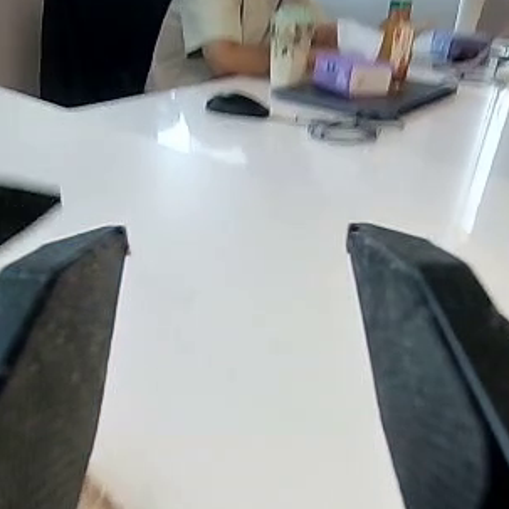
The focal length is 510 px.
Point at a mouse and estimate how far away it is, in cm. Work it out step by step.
Position in the image: (241, 104)
Opposite edges: (209, 100), (267, 108)
Span in the image = √((267 - 209)² + (108 - 100)²) = 59 px
True span ≈ 9.7 cm
Distance from the camera = focal length × true span / span in the image = 510 × 9.7 / 59 = 83.8 cm
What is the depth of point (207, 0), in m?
1.16
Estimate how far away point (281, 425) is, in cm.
28.8
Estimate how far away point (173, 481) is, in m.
0.25
